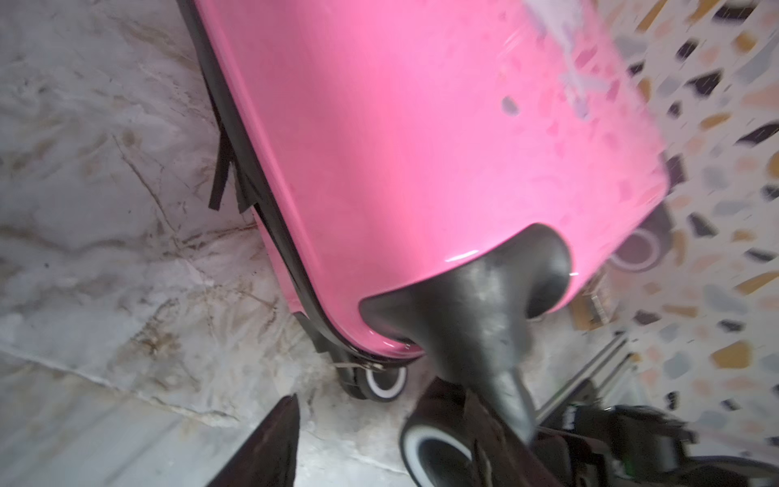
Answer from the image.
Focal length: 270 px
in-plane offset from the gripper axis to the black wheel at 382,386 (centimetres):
0.2 to the left, 12.5 down
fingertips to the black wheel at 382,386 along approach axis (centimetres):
10.7
